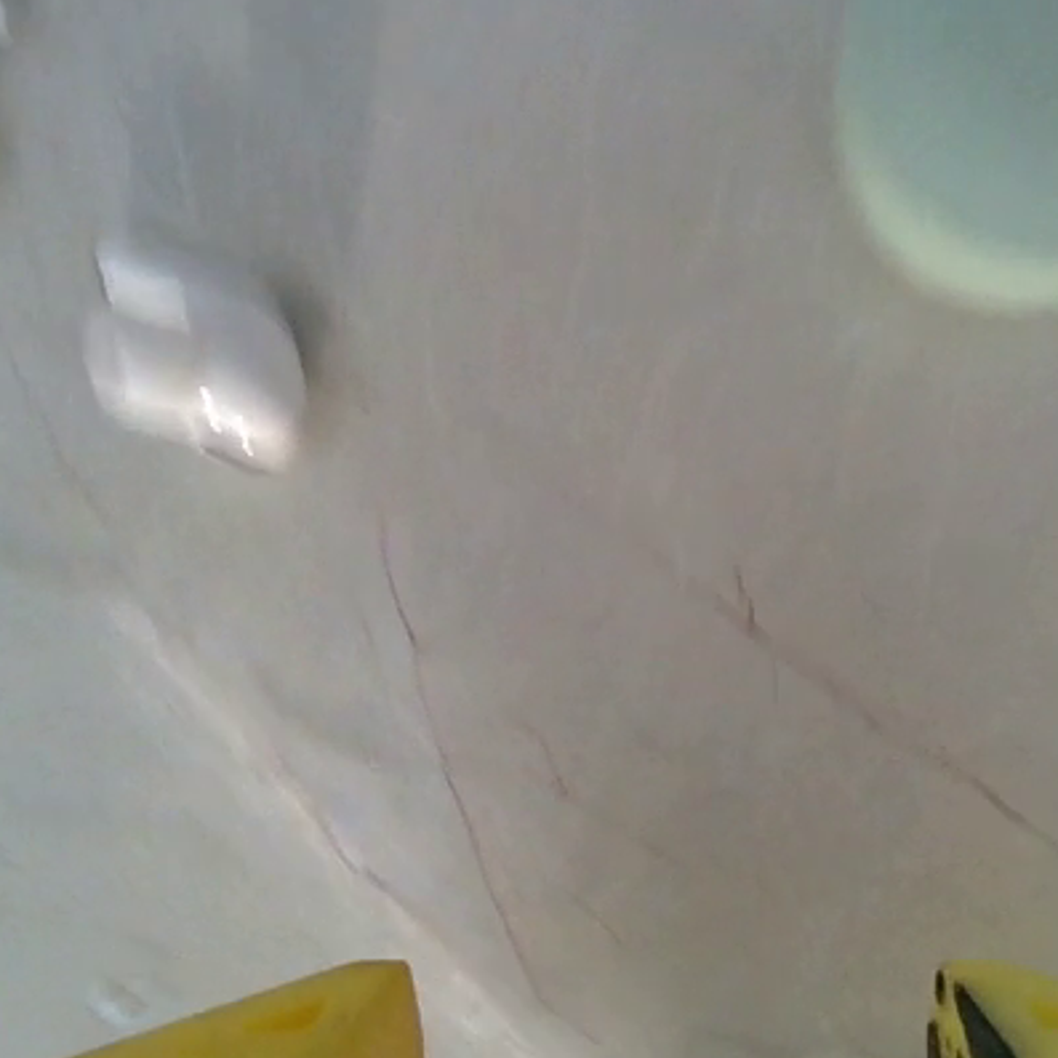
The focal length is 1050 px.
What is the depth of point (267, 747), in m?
0.128
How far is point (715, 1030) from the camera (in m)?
0.121
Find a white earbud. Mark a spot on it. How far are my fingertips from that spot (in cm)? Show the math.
Where the fingertips would meet: at (673, 1017), depth ~ 9.3 cm
White earbud: at (193, 358), depth ~ 12.8 cm
Ahead = object depth - fingertip depth = 12.8 - 9.3 = 3.5 cm
Right of the fingertips ~ -5.8 cm
Down from the fingertips ~ -6.7 cm
Total distance = sqrt(ahead**2 + right**2 + down**2) = sqrt(3.5**2 + (-5.8)**2 + (-6.7)**2) = 9.5 cm
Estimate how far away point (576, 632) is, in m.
0.122
